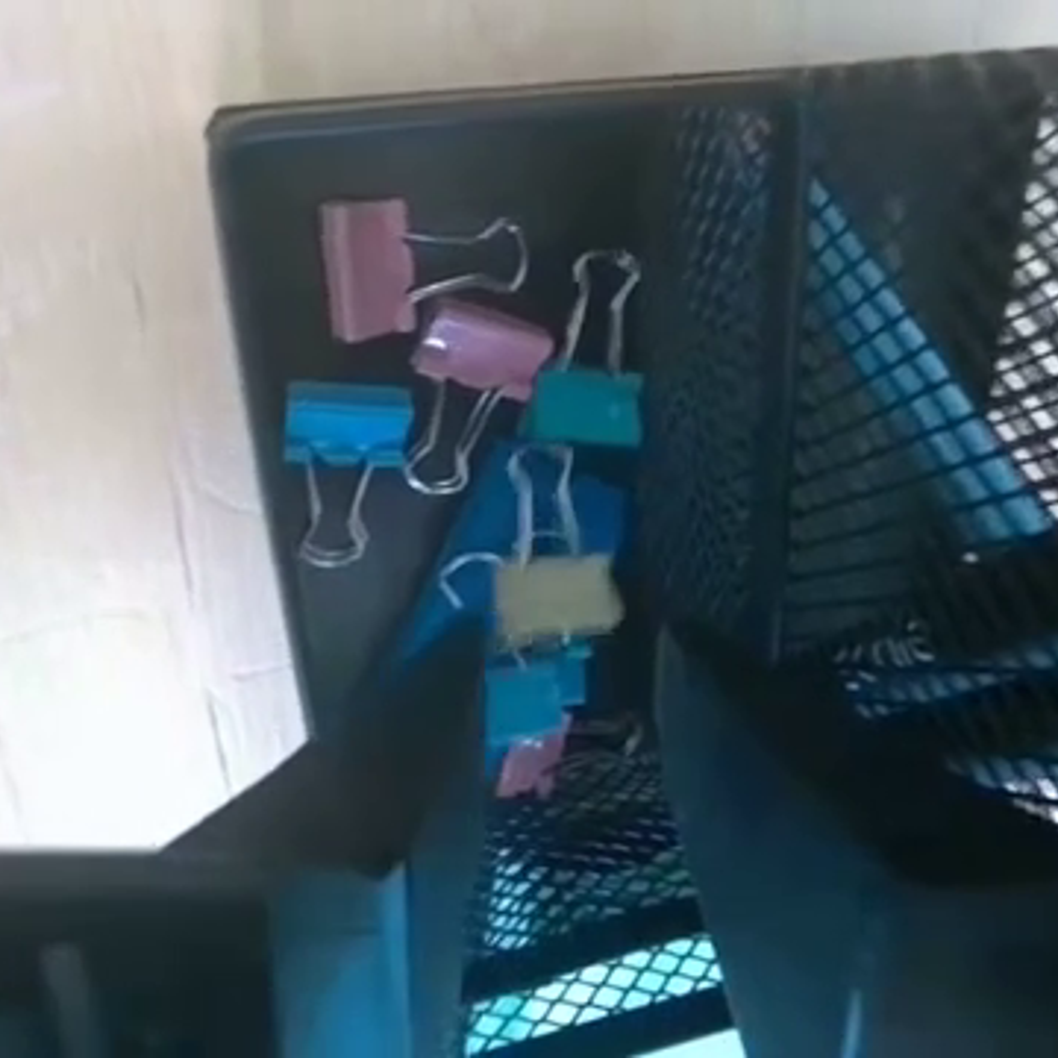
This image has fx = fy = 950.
If you measured the pink clip seen at (480, 351) with a tape, what would you get along its longest side?
Answer: About 1.5 cm
What is the depth value of the pink clip seen at (480, 351)?
Answer: About 11.4 cm
If I'm looking through this camera, how far away is the small binder clip seen at (586, 401)?
Answer: About 11.8 cm
